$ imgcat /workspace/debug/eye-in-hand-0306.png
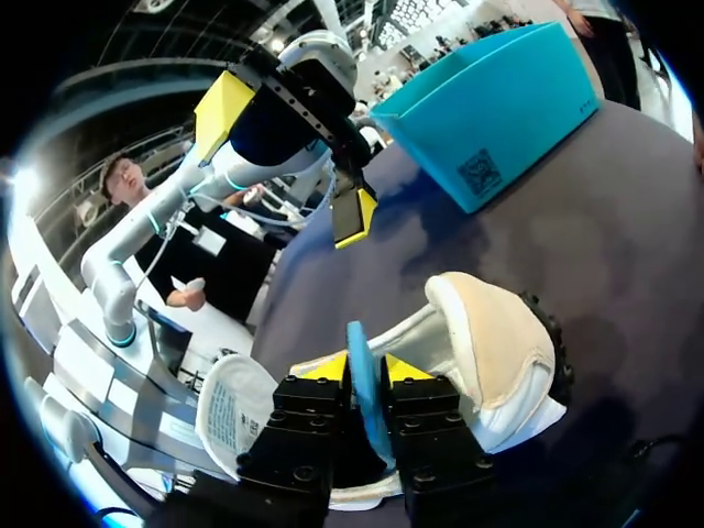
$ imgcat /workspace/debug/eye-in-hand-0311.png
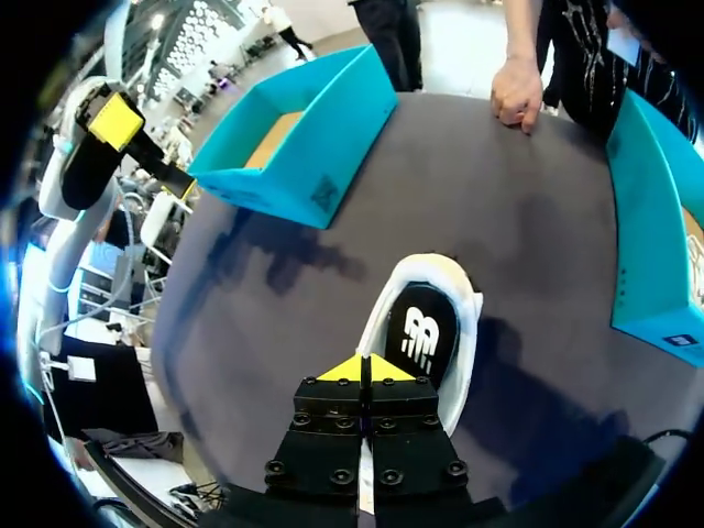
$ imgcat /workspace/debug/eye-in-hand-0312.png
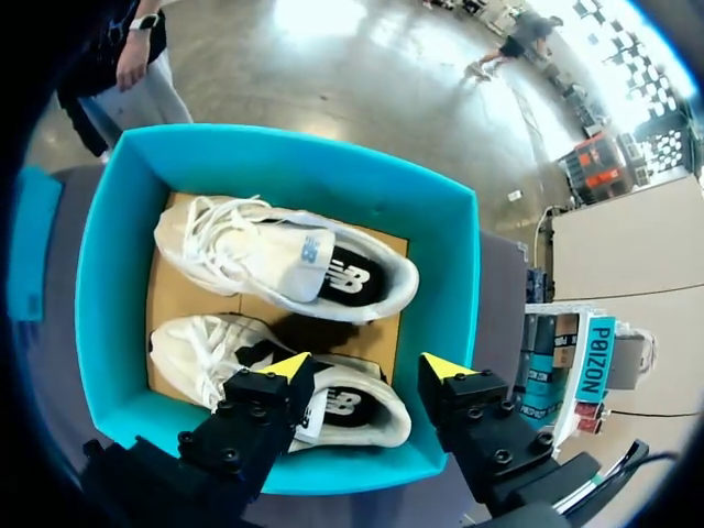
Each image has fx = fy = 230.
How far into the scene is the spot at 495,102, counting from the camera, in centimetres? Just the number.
192.3
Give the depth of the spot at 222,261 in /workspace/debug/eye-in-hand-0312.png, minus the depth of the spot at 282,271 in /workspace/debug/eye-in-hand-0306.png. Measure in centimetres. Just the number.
-63.5
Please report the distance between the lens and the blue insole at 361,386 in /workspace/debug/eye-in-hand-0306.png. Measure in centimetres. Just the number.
8.8
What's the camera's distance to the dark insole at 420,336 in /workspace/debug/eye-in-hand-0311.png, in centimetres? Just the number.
17.0
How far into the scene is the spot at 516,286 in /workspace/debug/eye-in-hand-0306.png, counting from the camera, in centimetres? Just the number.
16.7
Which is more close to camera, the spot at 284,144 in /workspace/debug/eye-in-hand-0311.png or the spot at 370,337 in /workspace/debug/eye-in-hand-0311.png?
spot at 370,337 in /workspace/debug/eye-in-hand-0311.png
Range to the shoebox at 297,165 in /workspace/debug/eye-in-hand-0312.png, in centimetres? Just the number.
18.6
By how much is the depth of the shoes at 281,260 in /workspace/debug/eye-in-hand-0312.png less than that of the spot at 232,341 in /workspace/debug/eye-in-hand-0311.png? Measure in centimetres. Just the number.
17.6
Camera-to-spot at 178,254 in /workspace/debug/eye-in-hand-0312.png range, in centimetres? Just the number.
16.9
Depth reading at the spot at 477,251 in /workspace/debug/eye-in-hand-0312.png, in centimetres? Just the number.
19.7
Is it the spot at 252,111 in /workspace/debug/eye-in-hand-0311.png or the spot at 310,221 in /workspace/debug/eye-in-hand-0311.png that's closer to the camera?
spot at 310,221 in /workspace/debug/eye-in-hand-0311.png
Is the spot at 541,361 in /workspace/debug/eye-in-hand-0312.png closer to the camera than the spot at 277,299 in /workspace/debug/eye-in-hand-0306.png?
No.
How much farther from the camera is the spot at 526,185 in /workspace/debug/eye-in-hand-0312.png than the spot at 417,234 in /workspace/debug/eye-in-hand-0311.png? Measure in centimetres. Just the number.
151.5
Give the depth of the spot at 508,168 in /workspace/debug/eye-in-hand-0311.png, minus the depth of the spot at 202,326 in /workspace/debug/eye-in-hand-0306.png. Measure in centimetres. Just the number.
-205.6
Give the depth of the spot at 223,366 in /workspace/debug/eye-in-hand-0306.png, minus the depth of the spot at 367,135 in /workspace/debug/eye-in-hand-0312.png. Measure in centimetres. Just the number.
-115.6
